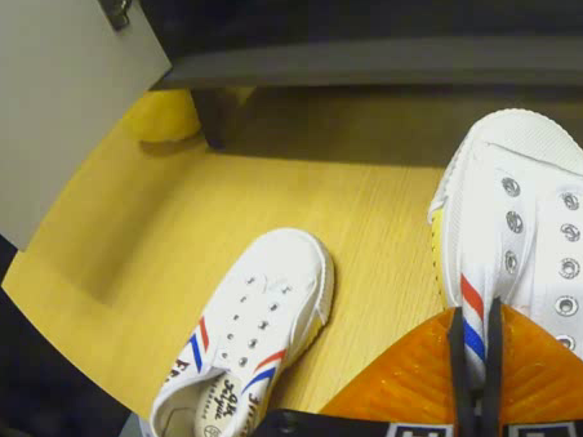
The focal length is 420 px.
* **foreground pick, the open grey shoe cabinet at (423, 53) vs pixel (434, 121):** the open grey shoe cabinet at (423, 53)
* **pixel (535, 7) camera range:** 24.4 centimetres
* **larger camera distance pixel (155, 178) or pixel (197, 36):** pixel (155, 178)
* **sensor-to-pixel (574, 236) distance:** 13.3 centimetres
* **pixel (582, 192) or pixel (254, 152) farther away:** pixel (254, 152)
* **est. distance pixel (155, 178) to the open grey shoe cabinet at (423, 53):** 36.8 centimetres
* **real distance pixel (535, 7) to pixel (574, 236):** 24.4 centimetres
